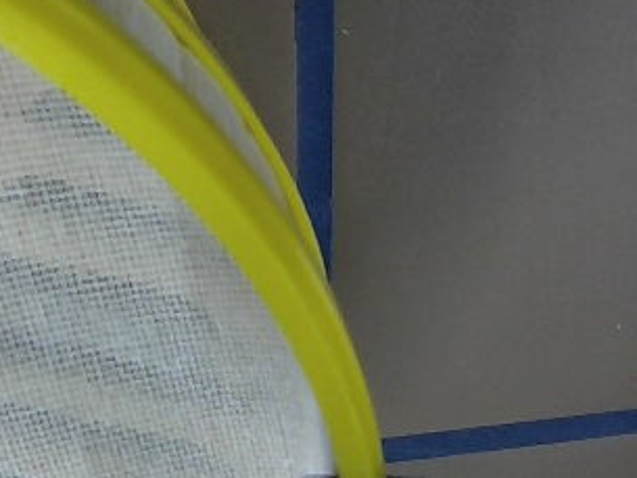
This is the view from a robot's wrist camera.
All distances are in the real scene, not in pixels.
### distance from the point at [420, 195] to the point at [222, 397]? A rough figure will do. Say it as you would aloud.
twelve centimetres

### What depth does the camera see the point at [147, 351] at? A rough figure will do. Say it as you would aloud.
nineteen centimetres

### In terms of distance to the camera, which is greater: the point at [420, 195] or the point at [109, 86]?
the point at [420, 195]

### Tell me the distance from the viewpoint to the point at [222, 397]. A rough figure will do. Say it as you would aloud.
nineteen centimetres

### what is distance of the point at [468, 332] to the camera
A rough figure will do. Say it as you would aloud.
thirty-one centimetres

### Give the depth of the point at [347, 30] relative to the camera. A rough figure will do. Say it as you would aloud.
twenty-six centimetres

